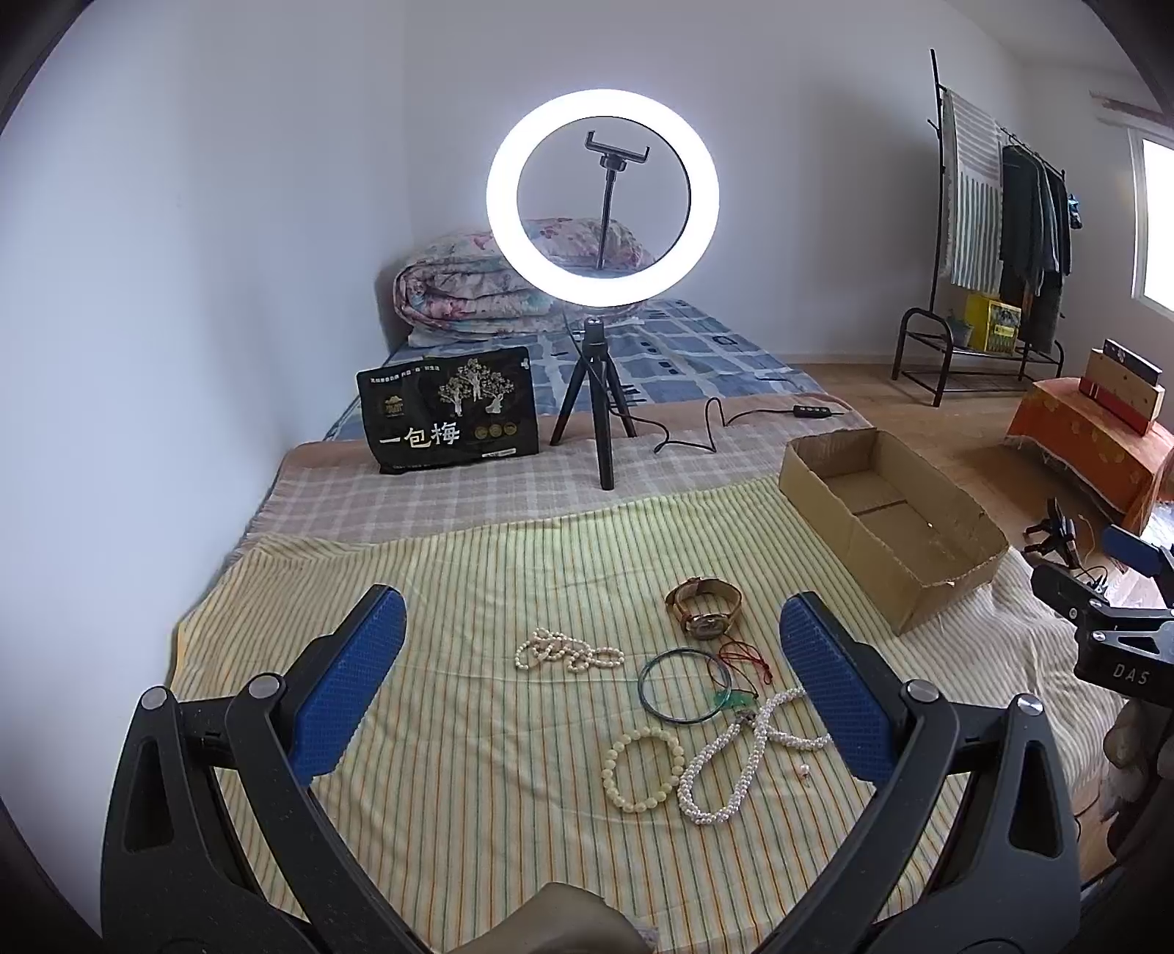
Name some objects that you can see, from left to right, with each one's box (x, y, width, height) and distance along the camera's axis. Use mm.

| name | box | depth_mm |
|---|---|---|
| striped towel | [173, 475, 944, 479] | 240 |
| black snack bag | [357, 347, 182, 126] | 566 |
| floral quilt | [394, 218, 260, 123] | 1129 |
| ring light | [486, 90, 233, 217] | 391 |
| white pearl necklace | [514, 627, 110, 46] | 345 |
| brown wristwatch | [665, 577, 78, 64] | 341 |
| white pearl necklace | [678, 687, 153, 139] | 262 |
| cardboard box | [779, 429, 230, 204] | 403 |

